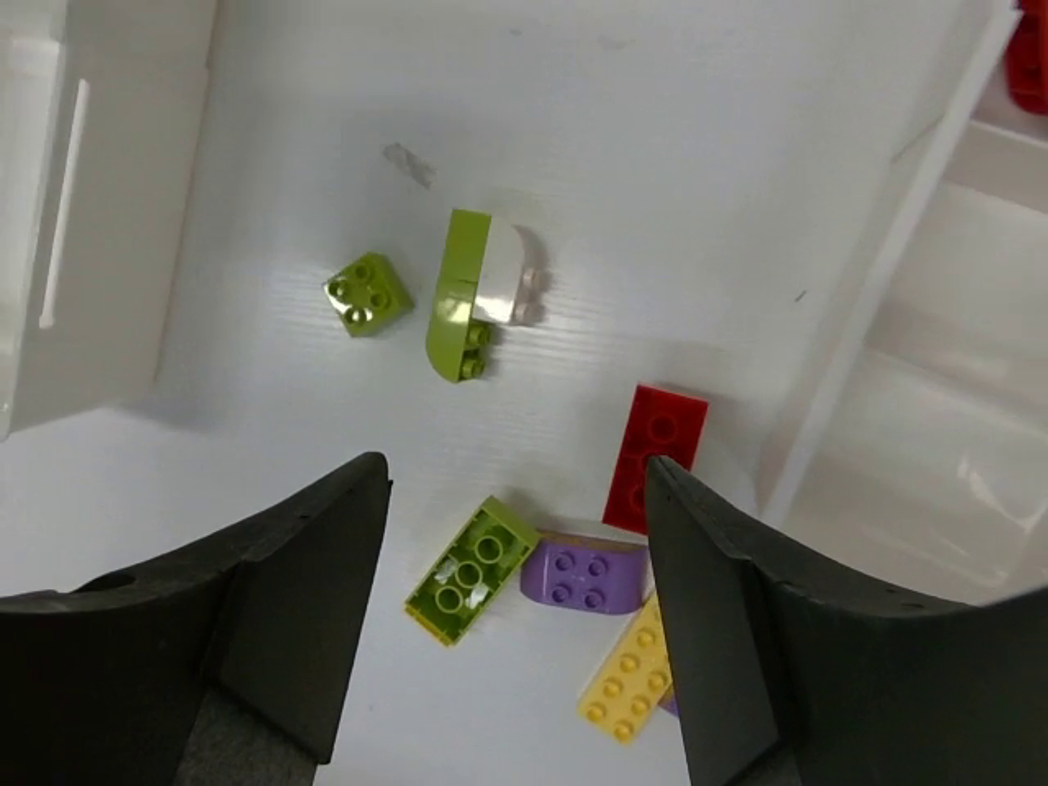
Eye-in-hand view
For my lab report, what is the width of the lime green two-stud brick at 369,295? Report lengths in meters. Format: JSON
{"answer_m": 0.03}
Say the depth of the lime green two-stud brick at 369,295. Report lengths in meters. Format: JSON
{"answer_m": 0.32}
